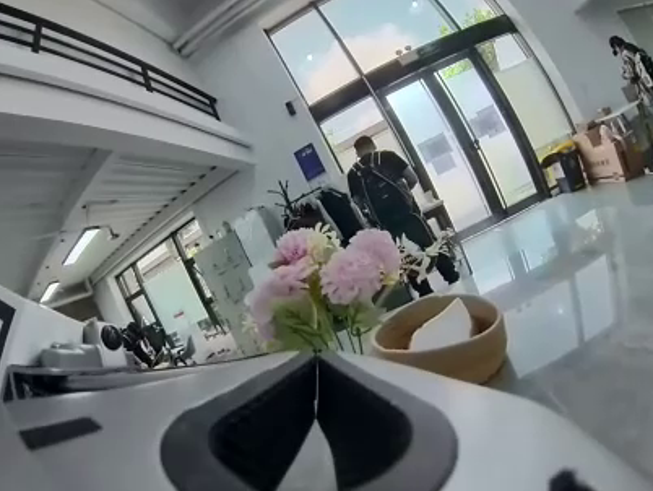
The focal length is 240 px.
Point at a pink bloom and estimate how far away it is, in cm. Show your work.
Position in the image: (350, 278)
Edge pixels: (322, 279), (379, 271)
Apparent span = √((379 − 322)² + (279 − 271)²) = 58 px
True span ≈ 4.1 cm
Depth = focal length × true span ÷ apparent span = 240 × 4.1 ÷ 58 = 17.0 cm
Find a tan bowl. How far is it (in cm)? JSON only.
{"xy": [476, 360], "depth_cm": 27.1}
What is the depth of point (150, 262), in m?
4.835
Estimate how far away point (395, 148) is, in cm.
341.6
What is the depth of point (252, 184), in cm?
367.4
